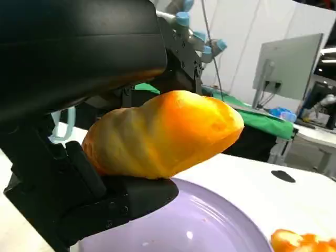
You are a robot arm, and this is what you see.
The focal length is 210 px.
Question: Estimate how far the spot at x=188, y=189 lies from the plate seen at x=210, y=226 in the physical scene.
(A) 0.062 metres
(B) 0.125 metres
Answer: (A)

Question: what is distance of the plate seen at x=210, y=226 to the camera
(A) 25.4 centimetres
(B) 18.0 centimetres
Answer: (A)

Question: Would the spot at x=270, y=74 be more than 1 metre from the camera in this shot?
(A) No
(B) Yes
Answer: (B)

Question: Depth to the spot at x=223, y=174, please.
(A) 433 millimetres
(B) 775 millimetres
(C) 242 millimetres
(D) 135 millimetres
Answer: (A)

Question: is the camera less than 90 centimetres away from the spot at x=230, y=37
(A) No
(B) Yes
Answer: (A)

